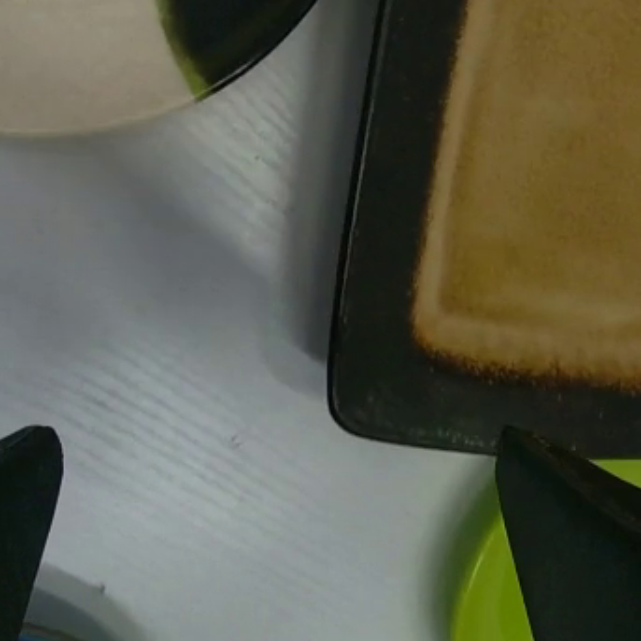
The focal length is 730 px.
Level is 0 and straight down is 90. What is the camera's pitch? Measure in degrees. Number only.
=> 64
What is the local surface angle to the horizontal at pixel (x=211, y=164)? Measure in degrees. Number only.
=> 0
